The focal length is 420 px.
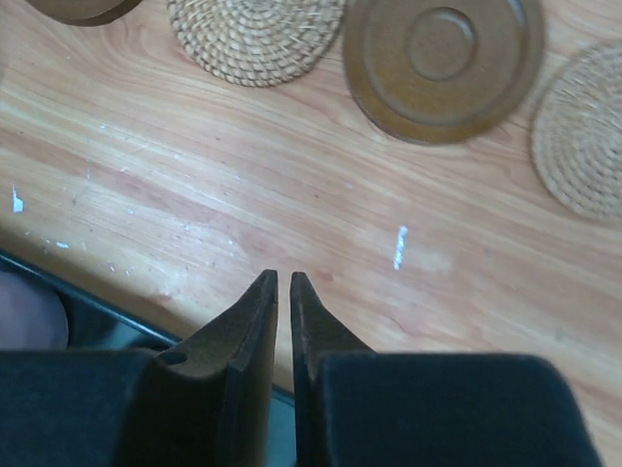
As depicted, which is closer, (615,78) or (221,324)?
(221,324)

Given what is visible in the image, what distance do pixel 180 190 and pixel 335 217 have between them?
99 millimetres

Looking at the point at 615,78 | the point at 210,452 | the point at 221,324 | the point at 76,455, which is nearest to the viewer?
the point at 76,455

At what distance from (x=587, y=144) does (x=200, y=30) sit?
0.758ft

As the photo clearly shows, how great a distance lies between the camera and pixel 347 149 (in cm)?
25.0

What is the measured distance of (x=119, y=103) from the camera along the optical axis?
260 mm

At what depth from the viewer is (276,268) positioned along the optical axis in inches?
10.29

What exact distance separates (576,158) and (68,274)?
0.320 m

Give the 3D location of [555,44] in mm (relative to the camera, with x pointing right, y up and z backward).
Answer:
(138, 106, -234)

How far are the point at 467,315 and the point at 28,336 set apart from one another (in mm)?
257

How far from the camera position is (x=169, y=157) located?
0.260 meters

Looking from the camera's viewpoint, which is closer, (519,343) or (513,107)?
(513,107)

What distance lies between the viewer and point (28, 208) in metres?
0.272

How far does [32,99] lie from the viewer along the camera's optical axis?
0.265m

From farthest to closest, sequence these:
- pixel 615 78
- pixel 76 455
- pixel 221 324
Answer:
pixel 615 78 > pixel 221 324 > pixel 76 455

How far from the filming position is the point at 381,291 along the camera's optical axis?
0.257 meters

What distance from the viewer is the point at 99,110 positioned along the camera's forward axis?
261 millimetres

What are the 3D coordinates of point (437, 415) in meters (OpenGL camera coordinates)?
(0.009, -0.013, -0.031)

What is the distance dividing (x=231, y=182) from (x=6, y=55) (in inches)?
6.72

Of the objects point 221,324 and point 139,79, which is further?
point 139,79

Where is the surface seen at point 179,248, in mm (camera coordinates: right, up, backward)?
(-84, -9, -266)

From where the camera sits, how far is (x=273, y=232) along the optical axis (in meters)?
0.259

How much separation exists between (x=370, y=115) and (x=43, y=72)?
0.693 ft
